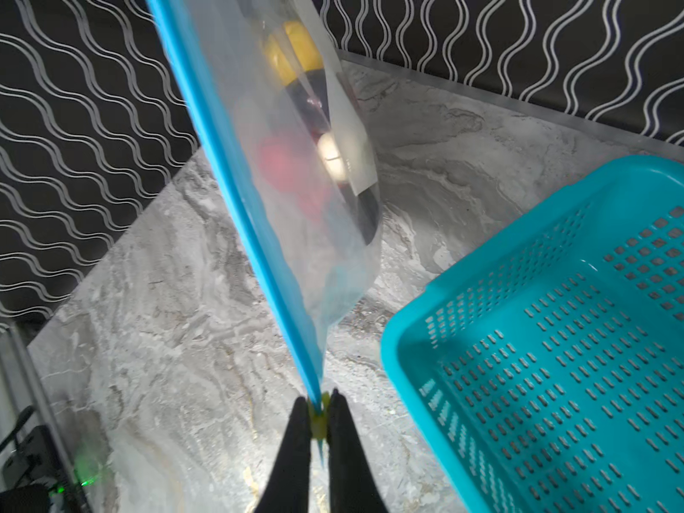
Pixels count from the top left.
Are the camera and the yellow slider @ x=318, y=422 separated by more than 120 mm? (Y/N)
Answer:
N
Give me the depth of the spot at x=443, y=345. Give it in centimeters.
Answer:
I'd estimate 30.9 cm.
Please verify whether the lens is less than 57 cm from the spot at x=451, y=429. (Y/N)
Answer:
Y
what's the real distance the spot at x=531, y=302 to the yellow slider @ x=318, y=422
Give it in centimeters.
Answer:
About 30.3 cm.
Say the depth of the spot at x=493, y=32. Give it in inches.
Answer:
The depth is 15.2 in.
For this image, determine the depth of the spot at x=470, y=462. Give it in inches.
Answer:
It's about 8.5 in away.
